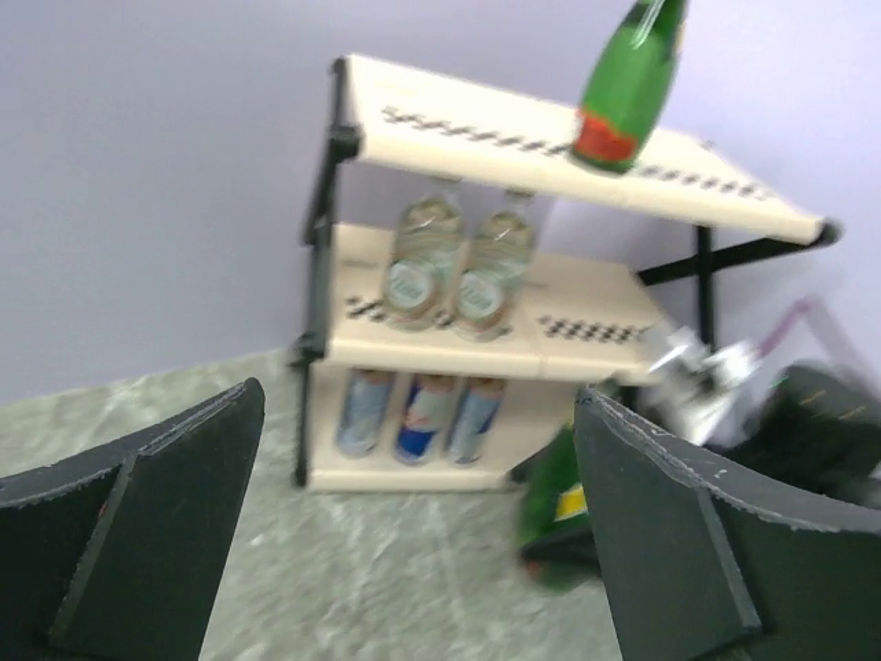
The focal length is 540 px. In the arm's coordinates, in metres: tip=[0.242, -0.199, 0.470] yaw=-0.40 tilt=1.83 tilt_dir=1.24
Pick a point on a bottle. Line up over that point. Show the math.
Bottle: pixel (631, 79)
Spot straight below the gripper: below the picture
Offset right in the picture ≈ 0.145 m
Offset up in the picture ≈ 0.356 m
Picture right, in the arm's axes = (cos(yaw), sin(yaw)) = (cos(-0.40), sin(-0.40)) = (0.921, -0.389)
Picture up, in the arm's axes = (-sin(yaw), cos(yaw)) = (0.389, 0.921)
Move = offset right × picture right + offset up × picture up = 0.145 × (0.921, -0.389) + 0.356 × (0.389, 0.921) = (0.272, 0.271) m
Target = tip + move = (0.242, -0.199) + (0.272, 0.271) = (0.514, 0.072) m
Distance to move = √(0.272² + 0.271²) = 0.384 m
Lined up to begin with (within 0.02 m)? 0.384 ≥ 0.02, so no
